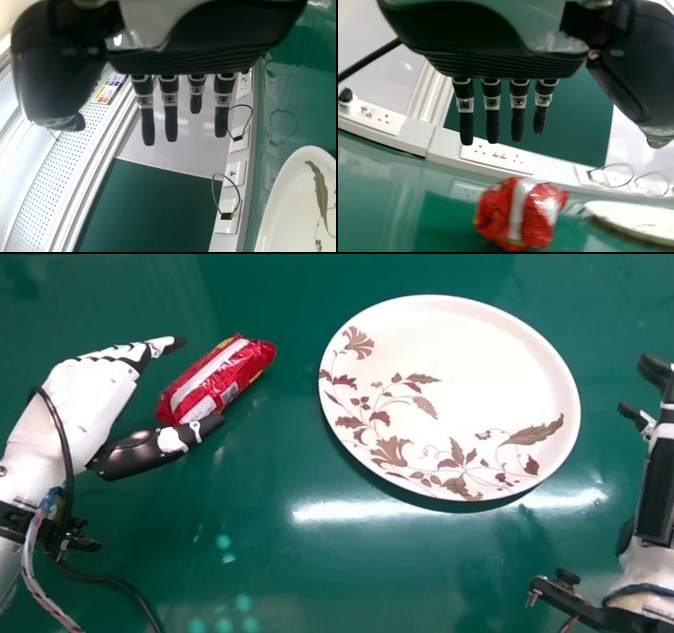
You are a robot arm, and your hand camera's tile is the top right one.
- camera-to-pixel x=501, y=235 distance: 12.1 centimeters.
